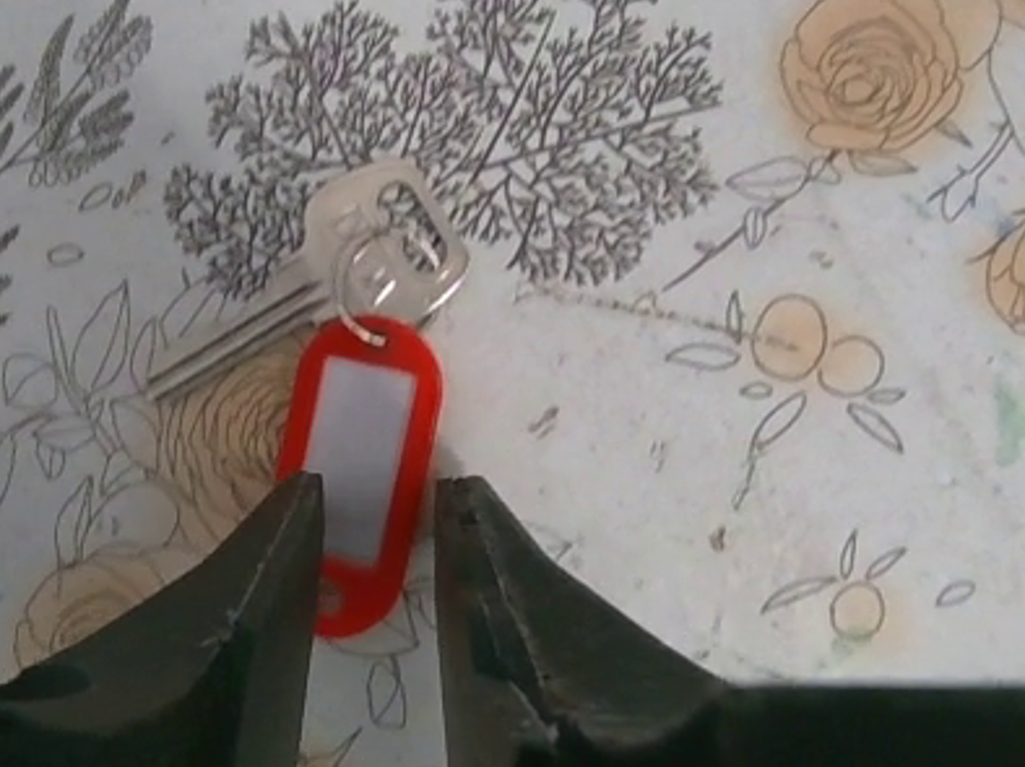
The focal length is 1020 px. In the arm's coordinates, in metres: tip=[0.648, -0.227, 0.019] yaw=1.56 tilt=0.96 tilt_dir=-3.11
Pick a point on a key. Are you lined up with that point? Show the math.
Key: at (386, 284)
Spot straight below the gripper: (370, 496)
Error right in the picture ≈ 0.003 m
Error up in the picture ≈ 0.031 m
Picture right, in the arm's axes = (cos(yaw), sin(yaw)) = (cos(1.56), sin(1.56)) = (0.011, 1.000)
Picture up, in the arm's axes = (-sin(yaw), cos(yaw)) = (-1.000, 0.011)
Move = error right × picture right + error up × picture up = 0.003 × (0.011, 1.000) + 0.031 × (-1.000, 0.011) = (-0.031, 0.003) m
Target = tip + move = (0.648, -0.227) + (-0.031, 0.003) = (0.617, -0.224) m
Distance to move = √((-0.031)² + 0.003²) = 0.031 m
Lined up (within 0.02 m)? 0.031 ≥ 0.02, so no
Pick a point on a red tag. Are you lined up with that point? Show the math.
Red tag: at (365, 401)
Spot straight below the gripper: (370, 496)
Error right in the picture ≈ 0.000 m
Error up in the picture ≈ 0.013 m
Picture right, in the arm's axes = (cos(yaw), sin(yaw)) = (cos(1.56), sin(1.56)) = (0.011, 1.000)
Picture up, in the arm's axes = (-sin(yaw), cos(yaw)) = (-1.000, 0.011)
Move = error right × picture right + error up × picture up = 0.000 × (0.011, 1.000) + 0.013 × (-1.000, 0.011) = (-0.013, 0.000) m
Target = tip + move = (0.648, -0.227) + (-0.013, 0.000) = (0.635, -0.227) m
Distance to move = √((-0.013)² + 0.000²) = 0.013 m
Lined up (within 0.02 m)? 0.013 < 0.02, so yes
